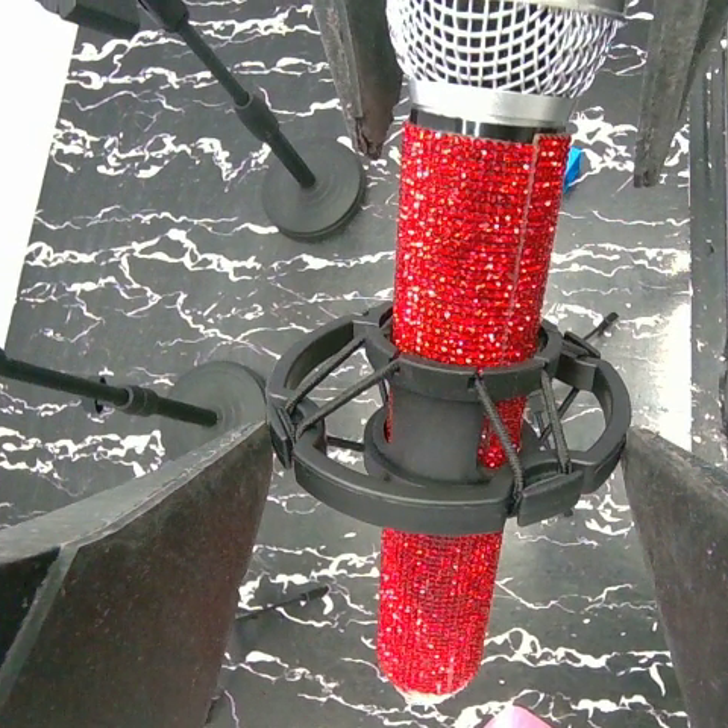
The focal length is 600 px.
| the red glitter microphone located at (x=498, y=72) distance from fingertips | 3.3 in |
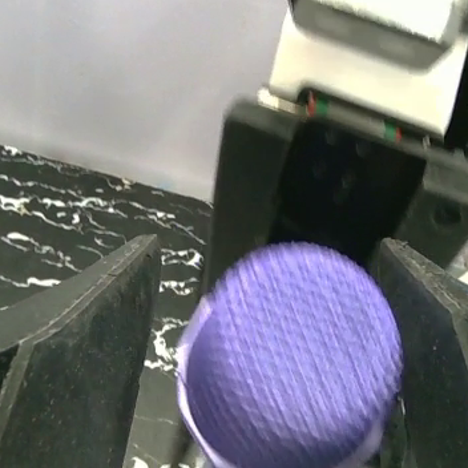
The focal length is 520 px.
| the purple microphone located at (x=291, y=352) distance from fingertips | 2.2 in |
